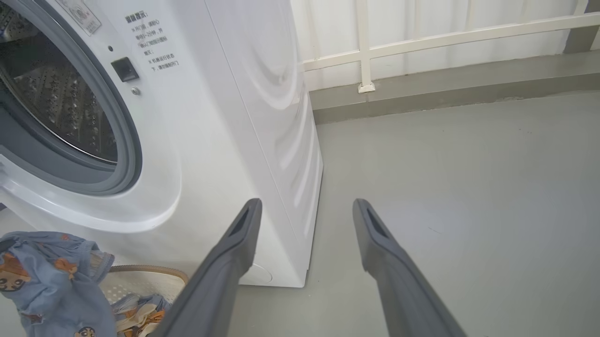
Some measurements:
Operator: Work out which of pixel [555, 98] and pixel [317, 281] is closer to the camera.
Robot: Pixel [317, 281].
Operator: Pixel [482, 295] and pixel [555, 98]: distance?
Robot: 771 mm.
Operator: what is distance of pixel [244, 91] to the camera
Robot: 255 mm.
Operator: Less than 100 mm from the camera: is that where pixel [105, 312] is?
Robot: No.
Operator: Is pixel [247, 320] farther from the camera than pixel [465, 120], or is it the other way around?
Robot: Pixel [465, 120].
